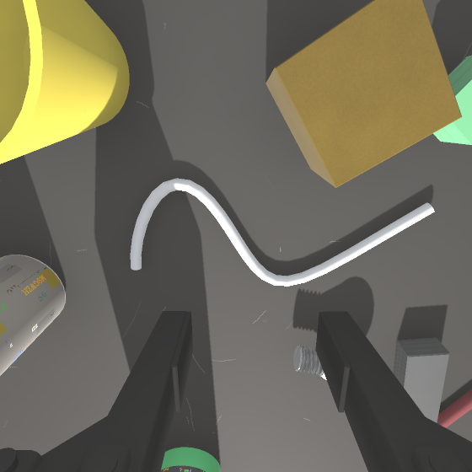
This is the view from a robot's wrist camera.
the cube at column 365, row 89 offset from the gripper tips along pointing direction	0.045 m
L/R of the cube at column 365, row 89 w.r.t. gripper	right
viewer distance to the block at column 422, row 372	0.204 m
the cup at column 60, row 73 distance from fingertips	0.093 m
